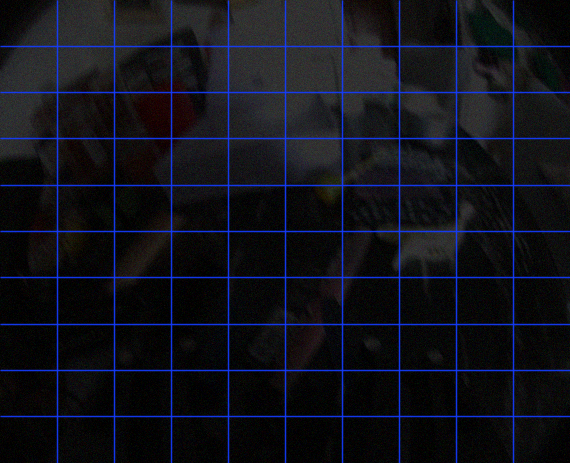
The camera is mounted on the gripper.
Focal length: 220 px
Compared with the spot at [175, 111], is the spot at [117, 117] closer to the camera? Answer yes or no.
yes

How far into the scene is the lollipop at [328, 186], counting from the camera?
191 mm

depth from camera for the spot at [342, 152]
269 mm

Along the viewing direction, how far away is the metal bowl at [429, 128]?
212 mm

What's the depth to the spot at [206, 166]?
225 mm

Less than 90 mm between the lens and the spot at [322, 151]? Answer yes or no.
no

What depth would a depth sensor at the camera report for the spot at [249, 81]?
345 mm

